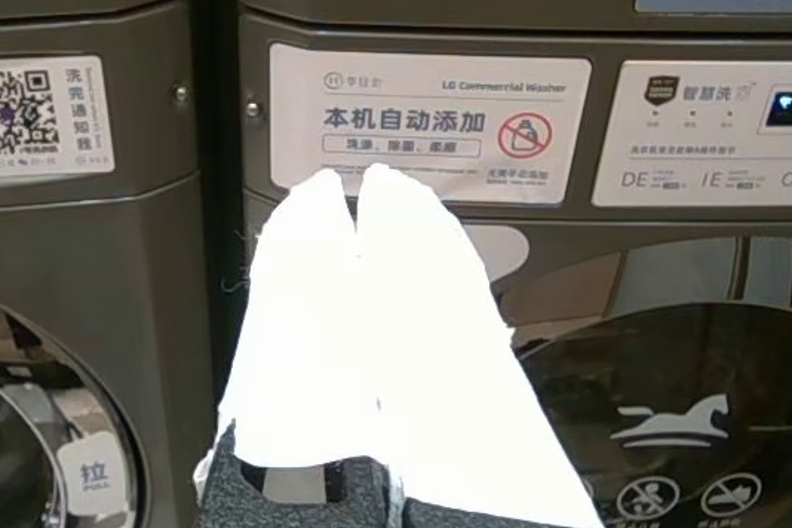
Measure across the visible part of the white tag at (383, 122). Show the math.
Physical size ~ 18.7 cm
Opposite edges: (271, 117), (577, 132)
Size in the image = sqrt((577 - 271)**2 + (132 - 117)**2) = 306 px
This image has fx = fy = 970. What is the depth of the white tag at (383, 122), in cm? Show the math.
Distance = focal length * physical size / size in the image = 970 * 18.7 / 306 = 59.3 cm
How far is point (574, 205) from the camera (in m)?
0.62
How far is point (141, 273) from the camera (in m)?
0.70
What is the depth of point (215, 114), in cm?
66.4
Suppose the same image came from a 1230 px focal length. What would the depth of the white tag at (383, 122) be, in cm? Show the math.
Distance = focal length * physical size / size in the image = 1230 * 18.7 / 306 = 75.2 cm
